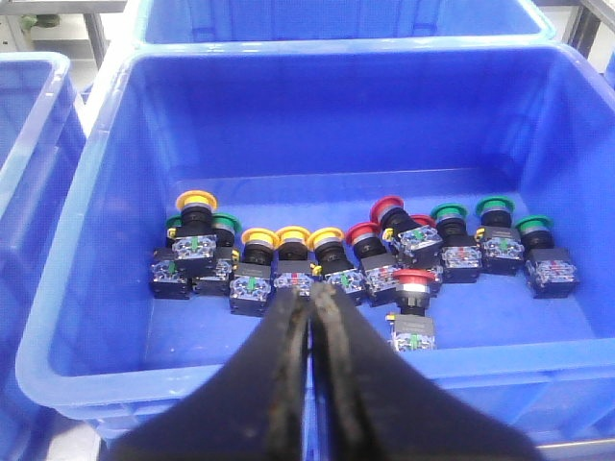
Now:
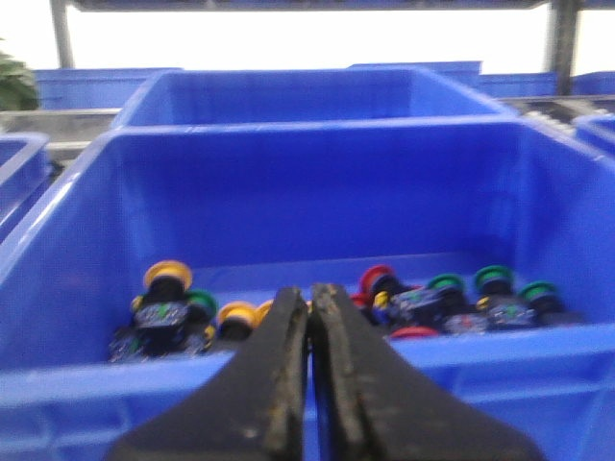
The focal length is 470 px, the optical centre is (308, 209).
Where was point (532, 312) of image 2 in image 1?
[523, 247]
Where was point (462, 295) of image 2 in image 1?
[463, 224]
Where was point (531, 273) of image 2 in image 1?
[532, 199]
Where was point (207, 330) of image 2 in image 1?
[232, 255]
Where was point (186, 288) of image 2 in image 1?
[213, 211]
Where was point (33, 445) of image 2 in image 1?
[120, 414]
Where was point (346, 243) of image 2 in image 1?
[361, 158]
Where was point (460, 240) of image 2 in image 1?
[472, 157]
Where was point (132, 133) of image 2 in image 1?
[153, 54]
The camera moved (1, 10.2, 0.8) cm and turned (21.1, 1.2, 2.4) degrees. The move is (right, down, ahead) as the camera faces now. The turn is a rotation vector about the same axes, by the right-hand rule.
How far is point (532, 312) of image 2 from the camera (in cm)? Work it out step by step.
In image 1: (523, 247)
Lens distortion: small
Corrected for the turn = (523, 247) rotated by (-21.1, -1.2, -2.4) degrees = (538, 424)
Disparity in y = 424 − 312 = 112 px
Pixels from centre = 424 − 209 = 215 px
Depth = (focal length × move down − pixels from centre × move ahead) / disparity = (470 × 10.2 − 215 × 0.8) / 112 = (4794 − 172) / 112 = 4622 / 112 = 41.3 cm
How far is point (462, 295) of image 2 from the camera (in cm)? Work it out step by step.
In image 1: (463, 224)
Lens distortion: small
Corrected for the turn = (463, 224) rotated by (-21.1, -1.2, -2.4) degrees = (469, 400)
Disparity in y = 400 − 295 = 105 px
Pixels from centre = 400 − 209 = 191 px
Depth = (focal length × move down − pixels from centre × move ahead) / disparity = (470 × 10.2 − 191 × 0.8) / 105 = (4794 − 152.8) / 105 = 4641.2 / 105 = 44.2 cm
